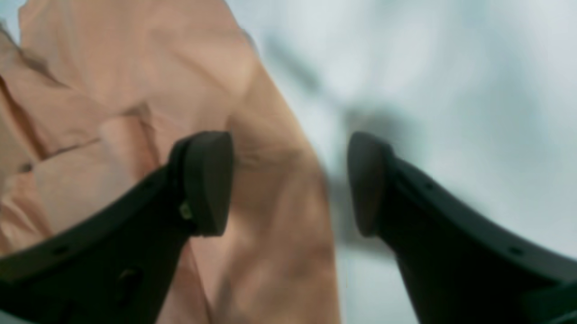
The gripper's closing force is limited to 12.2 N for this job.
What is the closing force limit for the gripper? The closing force limit is 12.2 N.
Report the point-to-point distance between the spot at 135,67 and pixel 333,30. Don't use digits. One hundred twenty-two millimetres
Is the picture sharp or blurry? The picture is soft and somewhat blurry.
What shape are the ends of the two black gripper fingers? The ends of the black fingers are blunt with rounded corners.
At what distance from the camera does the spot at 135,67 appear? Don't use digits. One hundred fifty-three millimetres
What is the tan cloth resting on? A pale, whitish surface
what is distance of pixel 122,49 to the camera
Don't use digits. One hundred fifty-six millimetres
